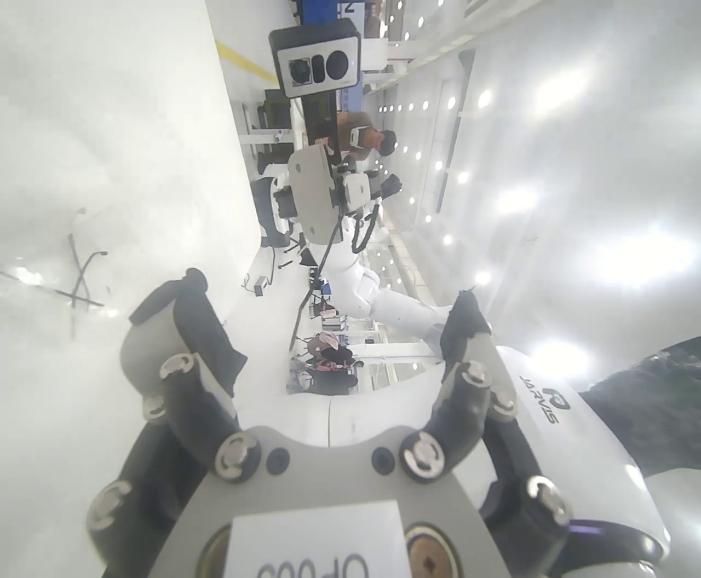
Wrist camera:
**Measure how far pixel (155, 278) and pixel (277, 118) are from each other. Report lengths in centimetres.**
Approx. 289.0 cm.

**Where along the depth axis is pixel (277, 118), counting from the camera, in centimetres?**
Approx. 257.8 cm.

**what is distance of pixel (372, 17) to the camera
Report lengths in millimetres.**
Approx. 4528 mm.

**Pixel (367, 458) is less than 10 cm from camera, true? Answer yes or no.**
Yes.

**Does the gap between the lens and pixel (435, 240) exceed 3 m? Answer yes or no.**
Yes.

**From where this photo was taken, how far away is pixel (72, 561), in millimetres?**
Approx. 213 mm.

